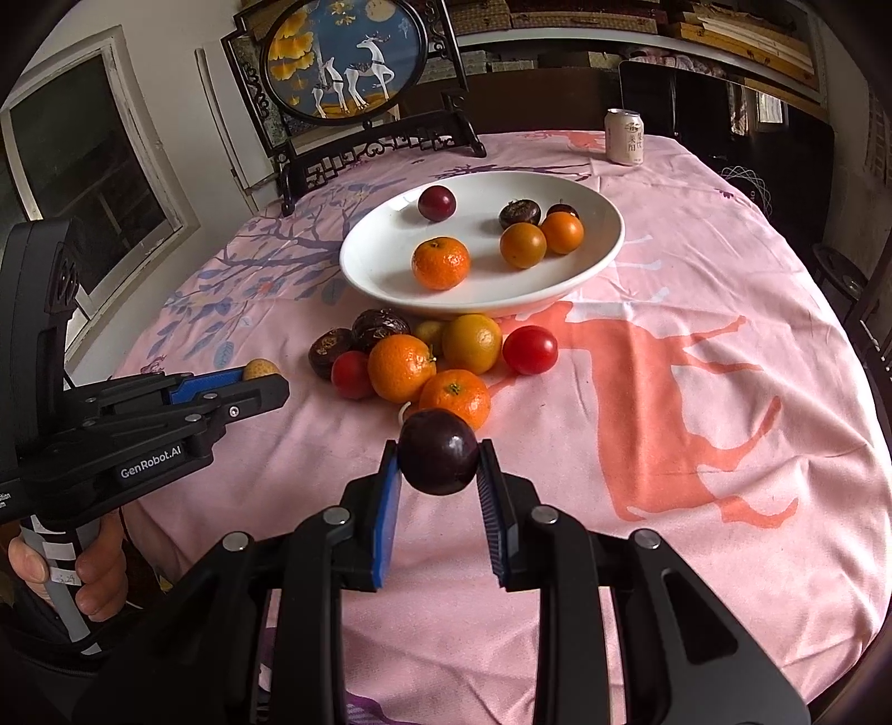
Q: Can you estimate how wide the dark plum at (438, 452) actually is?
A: 2.7 centimeters
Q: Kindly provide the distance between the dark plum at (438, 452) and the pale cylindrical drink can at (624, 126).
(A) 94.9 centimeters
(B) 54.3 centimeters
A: (B)
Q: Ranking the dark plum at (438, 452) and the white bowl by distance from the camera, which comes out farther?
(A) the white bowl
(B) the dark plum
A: (A)
